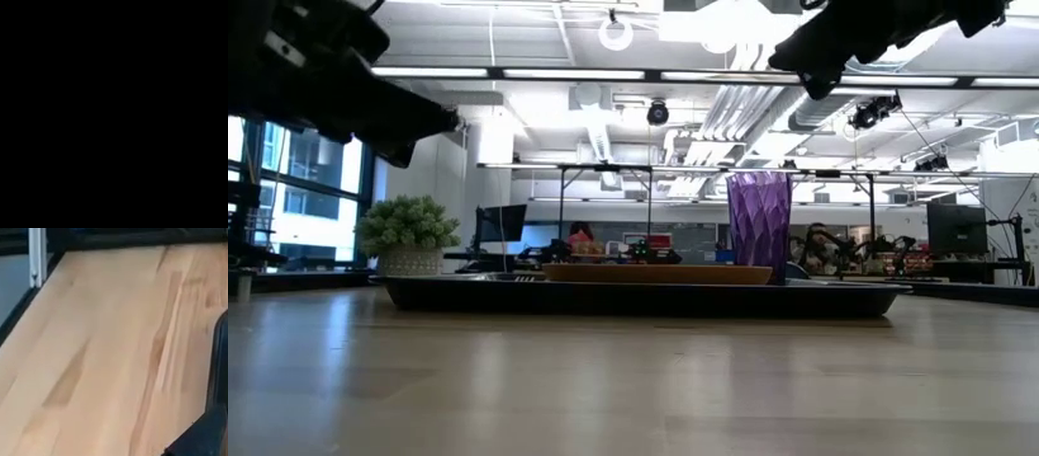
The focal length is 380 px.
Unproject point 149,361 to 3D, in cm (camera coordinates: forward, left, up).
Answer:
(46.8, -4.5, -2.4)

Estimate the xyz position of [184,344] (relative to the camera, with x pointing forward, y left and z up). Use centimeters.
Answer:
(47.4, -8.9, -0.3)

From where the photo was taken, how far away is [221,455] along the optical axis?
0.074 metres

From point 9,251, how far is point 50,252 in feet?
0.301

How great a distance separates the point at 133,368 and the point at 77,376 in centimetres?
6.9

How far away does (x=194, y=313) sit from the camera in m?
0.515

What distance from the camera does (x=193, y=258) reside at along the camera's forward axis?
625 mm

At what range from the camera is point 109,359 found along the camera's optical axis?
0.490 metres

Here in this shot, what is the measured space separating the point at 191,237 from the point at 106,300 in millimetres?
199

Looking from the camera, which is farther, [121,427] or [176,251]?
[176,251]

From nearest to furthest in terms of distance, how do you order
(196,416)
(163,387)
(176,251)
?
1. (196,416)
2. (163,387)
3. (176,251)

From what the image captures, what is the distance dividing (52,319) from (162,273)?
0.595ft

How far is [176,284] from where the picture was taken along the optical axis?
582mm

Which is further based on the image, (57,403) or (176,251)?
(176,251)

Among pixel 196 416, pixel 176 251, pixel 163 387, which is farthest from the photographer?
pixel 176 251

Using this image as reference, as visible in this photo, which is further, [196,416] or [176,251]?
[176,251]

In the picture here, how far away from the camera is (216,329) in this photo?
44.4cm

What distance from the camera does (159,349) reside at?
0.478m

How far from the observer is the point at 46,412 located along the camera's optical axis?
0.453 m

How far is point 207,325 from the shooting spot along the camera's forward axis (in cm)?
48.7

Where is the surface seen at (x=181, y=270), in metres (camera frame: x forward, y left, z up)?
(0.607, -0.108, 0.116)

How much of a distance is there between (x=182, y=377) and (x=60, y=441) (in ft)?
0.478

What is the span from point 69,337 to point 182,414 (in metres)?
0.217
